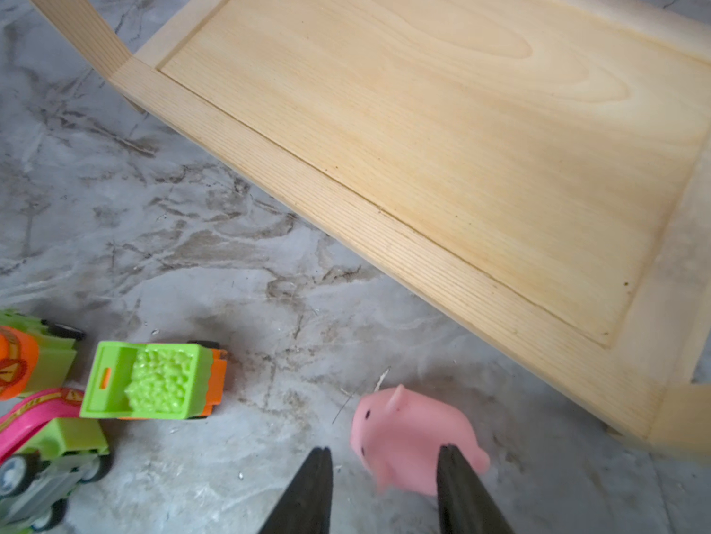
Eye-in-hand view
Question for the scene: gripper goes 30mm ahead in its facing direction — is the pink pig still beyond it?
no
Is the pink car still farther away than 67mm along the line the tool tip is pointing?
no
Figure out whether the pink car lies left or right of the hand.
left
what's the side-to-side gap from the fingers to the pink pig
5mm to the right
